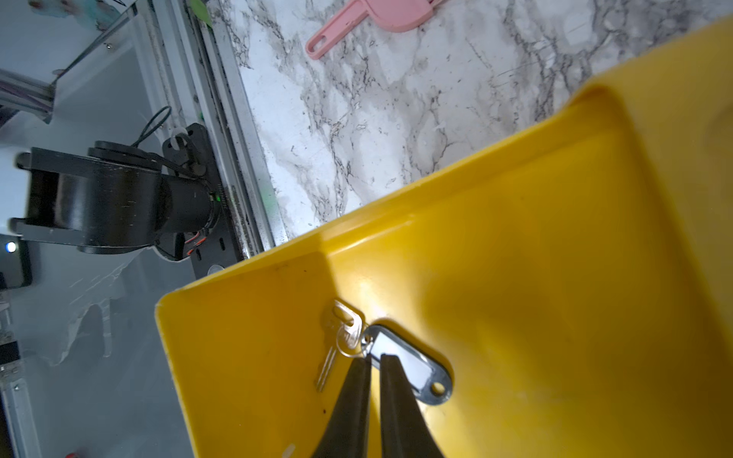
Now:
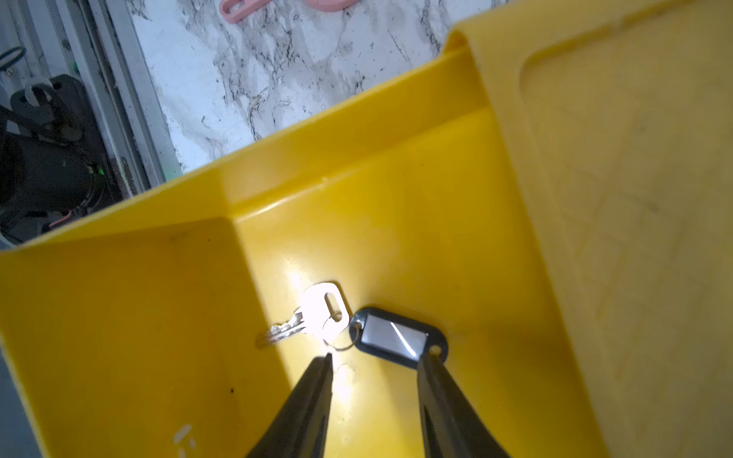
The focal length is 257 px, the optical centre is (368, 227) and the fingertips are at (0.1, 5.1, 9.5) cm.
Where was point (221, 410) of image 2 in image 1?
[319, 433]
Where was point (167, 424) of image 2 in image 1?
[276, 442]
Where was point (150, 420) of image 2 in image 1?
[266, 439]
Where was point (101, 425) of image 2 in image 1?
[234, 442]
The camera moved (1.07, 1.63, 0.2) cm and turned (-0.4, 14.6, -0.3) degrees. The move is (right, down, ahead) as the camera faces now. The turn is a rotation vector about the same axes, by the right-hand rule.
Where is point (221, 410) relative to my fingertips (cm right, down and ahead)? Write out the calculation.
Same point in image 1: (319, 433)
Lens distortion: small, but non-square pixels can throw off triangulation
Depth: about 12.5 cm
Right of the camera: about -7.2 cm
Down from the camera: about 8.4 cm
From the fingertips = (right, down, depth) - fingertips = (-7.2, 8.4, 12.5) - (0.1, 5.1, 9.5) = (-7.3, 3.3, 3.0) cm
Between the fingers? no
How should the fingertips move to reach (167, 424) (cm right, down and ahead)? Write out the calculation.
Same point in image 1: (276, 442)
Lens distortion: small, but non-square pixels can throw off triangulation
Depth: about 10.2 cm
Right of the camera: about -8.0 cm
Down from the camera: about 7.3 cm
From the fingertips = (right, down, depth) - fingertips = (-8.0, 7.3, 10.2) - (0.1, 5.1, 9.5) = (-8.1, 2.2, 0.7) cm
Between the fingers? no
